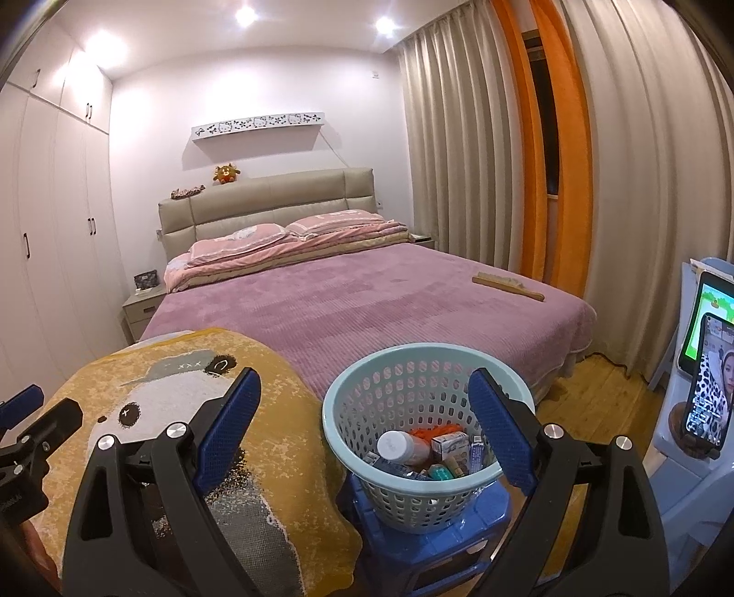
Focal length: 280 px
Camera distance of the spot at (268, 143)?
about 208.4cm
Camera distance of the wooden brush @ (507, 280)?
about 110.8cm
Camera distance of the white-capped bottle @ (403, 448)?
about 30.9cm
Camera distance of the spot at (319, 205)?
about 227.0cm
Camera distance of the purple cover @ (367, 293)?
about 114.5cm
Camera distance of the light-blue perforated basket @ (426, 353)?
about 44.2cm
